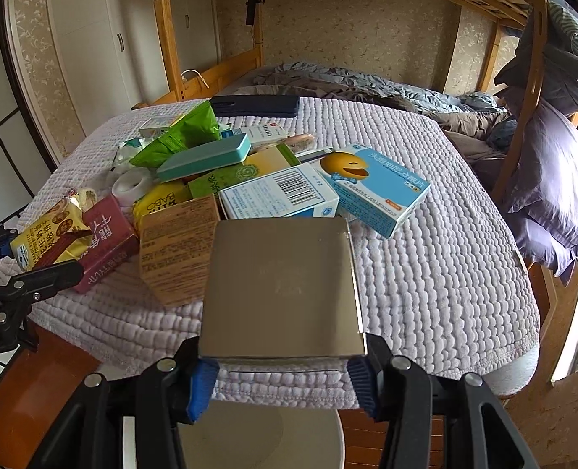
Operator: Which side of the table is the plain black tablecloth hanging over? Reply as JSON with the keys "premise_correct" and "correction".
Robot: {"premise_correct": false, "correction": "The table's covering is white and textured, not plain black."}
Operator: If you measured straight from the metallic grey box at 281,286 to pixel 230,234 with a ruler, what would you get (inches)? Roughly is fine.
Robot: approximately 1 inch
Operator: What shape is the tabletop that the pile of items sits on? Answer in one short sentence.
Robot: The tabletop has a rounded outline.
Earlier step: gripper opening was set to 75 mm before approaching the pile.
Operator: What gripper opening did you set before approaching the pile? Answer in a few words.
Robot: 75 mm
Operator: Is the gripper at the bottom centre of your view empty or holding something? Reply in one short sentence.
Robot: It is holding a box between its two fingers.
